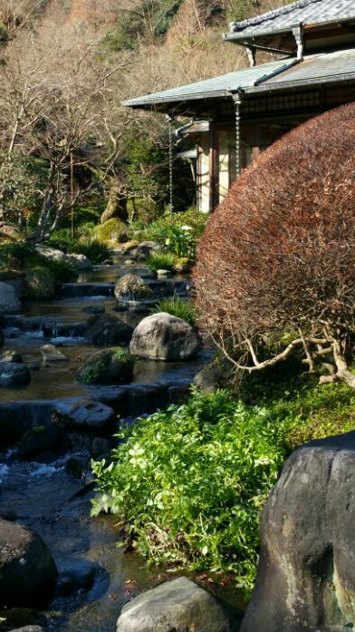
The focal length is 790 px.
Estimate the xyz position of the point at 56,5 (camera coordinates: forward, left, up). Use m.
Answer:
(50.28, 8.08, 20.62)

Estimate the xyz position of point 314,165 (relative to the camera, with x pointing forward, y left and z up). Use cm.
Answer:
(540, -96, 105)

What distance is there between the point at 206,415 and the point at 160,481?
130 centimetres

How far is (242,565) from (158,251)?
1627 cm

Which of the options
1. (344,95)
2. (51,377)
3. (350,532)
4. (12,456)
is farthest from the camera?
(344,95)

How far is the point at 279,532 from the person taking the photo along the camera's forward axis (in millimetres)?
3193

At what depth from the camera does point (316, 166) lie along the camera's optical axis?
5377 mm

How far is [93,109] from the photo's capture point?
24.3 metres

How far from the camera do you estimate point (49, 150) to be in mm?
23162

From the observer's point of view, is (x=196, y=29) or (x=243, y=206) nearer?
(x=243, y=206)

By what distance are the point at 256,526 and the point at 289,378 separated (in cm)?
238

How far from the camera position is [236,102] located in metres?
15.3

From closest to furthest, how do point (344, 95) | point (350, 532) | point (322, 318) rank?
1. point (350, 532)
2. point (322, 318)
3. point (344, 95)

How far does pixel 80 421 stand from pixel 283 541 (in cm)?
512

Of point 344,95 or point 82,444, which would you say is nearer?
point 82,444

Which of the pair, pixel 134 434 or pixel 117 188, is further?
pixel 117 188

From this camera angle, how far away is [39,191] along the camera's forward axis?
20233 mm

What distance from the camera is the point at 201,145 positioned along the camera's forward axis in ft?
75.8

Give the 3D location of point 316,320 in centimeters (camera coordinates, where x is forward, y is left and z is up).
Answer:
(542, -95, -2)

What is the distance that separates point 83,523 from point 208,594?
5.60 ft

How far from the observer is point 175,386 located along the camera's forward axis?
930 centimetres

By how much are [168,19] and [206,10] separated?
2.33 metres

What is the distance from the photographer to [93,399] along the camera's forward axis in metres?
8.74
